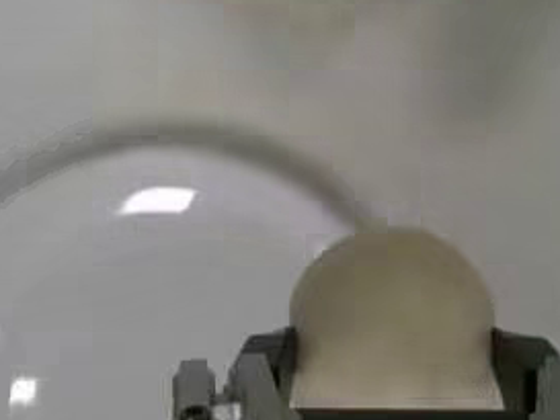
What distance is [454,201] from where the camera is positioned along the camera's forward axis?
1.608 feet

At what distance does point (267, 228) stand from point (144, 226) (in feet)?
0.263

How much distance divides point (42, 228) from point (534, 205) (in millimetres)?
348

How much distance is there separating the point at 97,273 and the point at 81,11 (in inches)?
6.79

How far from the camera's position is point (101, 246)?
1.465ft

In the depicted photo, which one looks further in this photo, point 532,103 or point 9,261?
point 532,103

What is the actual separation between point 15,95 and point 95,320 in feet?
0.501

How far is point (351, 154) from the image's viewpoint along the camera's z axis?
0.480 meters

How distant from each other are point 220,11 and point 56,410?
0.281m

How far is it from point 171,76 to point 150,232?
106 mm

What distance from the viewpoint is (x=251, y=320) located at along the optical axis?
0.461 m

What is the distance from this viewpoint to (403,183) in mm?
485

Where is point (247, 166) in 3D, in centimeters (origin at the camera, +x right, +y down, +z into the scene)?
(-2.1, -3.0, 46.4)

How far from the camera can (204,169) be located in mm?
458

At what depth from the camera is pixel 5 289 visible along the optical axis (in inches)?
17.17

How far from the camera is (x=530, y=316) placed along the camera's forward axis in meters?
0.496

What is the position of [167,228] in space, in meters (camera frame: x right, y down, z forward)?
(-0.072, 0.012, 0.453)

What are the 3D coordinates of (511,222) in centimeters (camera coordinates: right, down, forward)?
(17.8, 0.9, 49.7)

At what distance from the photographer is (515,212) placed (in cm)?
49.8
